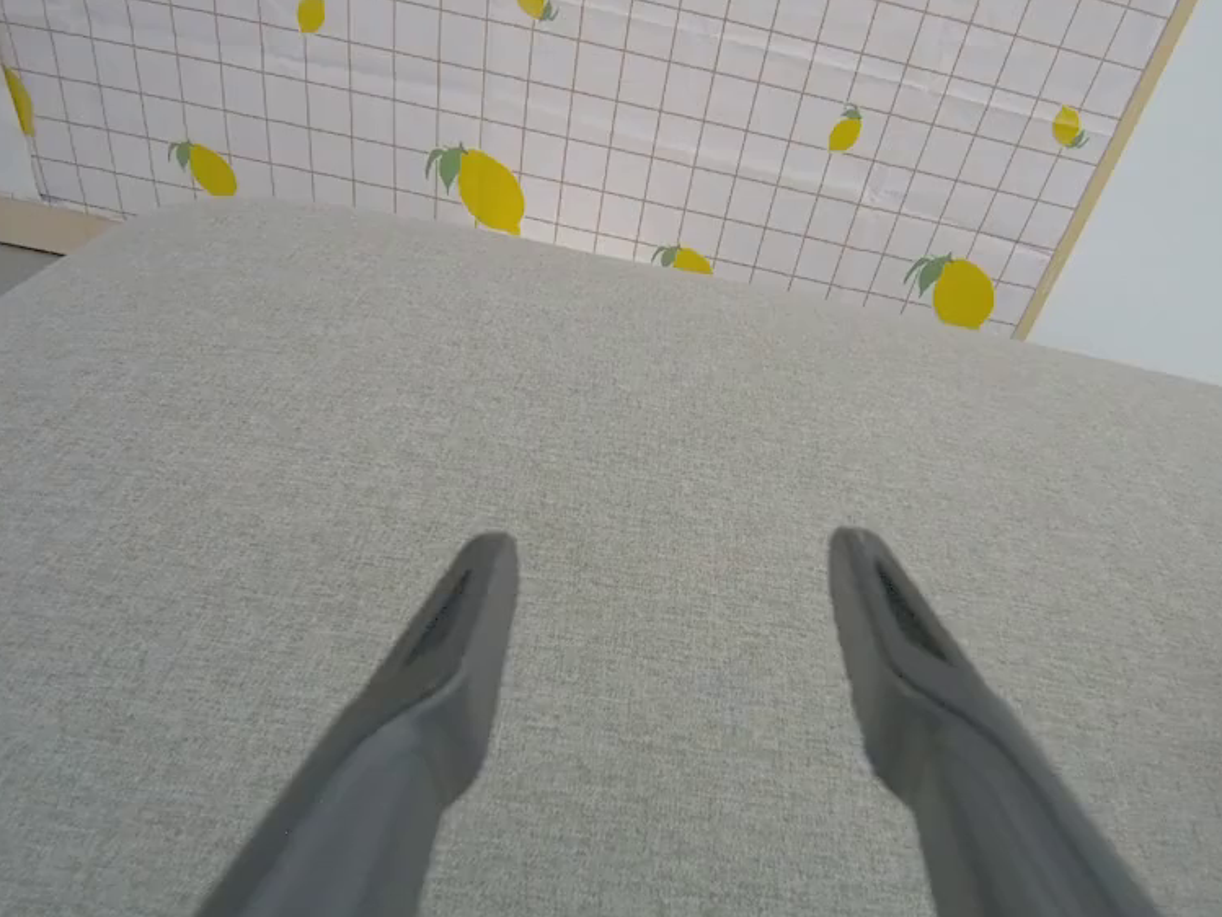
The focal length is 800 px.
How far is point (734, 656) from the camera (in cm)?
23.9
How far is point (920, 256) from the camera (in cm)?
95.2
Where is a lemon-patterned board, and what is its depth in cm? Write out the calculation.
Location: (633, 101)
Edges: (28, 137), (1120, 137)
Size in pixels = 1120 - 28 = 1092 px
True size ~ 125.8 cm
Depth = focal length * true size / size in pixels = 800 * 125.8 / 1092 = 92.2 cm
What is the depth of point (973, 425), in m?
0.366
